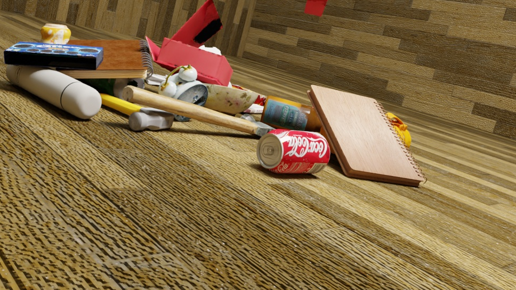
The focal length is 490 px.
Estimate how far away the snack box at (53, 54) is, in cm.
83.4
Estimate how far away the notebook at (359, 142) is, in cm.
89.5
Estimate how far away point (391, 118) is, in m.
0.973
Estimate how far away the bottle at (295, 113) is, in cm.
106.4
